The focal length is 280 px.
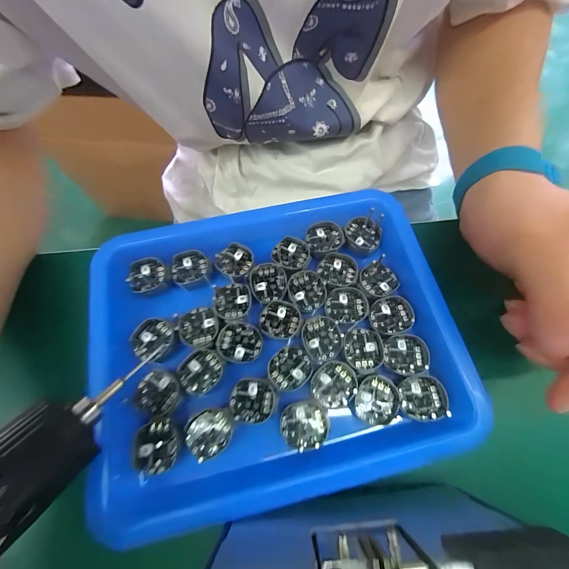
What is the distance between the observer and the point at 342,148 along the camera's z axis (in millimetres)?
280

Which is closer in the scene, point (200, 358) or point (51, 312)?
point (200, 358)

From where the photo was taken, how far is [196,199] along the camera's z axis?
0.350m

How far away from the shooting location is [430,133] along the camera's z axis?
33.8 centimetres

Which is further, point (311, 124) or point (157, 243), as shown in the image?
point (311, 124)

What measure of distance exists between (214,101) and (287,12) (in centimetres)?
7.6

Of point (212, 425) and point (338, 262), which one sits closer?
point (212, 425)

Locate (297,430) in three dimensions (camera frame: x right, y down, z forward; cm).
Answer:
(0.7, 8.5, 16.2)

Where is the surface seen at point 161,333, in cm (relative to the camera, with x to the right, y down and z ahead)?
(-8.1, 3.2, 18.4)

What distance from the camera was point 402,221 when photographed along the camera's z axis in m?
0.197

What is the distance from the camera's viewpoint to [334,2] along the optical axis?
18.4cm

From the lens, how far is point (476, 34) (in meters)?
0.252

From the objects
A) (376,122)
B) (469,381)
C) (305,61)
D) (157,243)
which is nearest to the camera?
(469,381)

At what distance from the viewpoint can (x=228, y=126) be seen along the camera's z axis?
242mm

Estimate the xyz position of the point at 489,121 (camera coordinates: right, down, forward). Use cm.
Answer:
(16.7, -13.3, 22.9)

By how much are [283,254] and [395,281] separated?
0.082 metres

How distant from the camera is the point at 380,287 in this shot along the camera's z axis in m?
0.195

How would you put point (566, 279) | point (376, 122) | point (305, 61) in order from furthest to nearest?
point (376, 122) → point (305, 61) → point (566, 279)

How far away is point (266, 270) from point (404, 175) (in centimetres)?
24.0

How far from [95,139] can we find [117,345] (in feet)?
1.939

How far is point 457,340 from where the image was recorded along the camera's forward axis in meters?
0.167

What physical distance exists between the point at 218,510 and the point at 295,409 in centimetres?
6.2

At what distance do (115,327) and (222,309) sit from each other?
0.066 meters
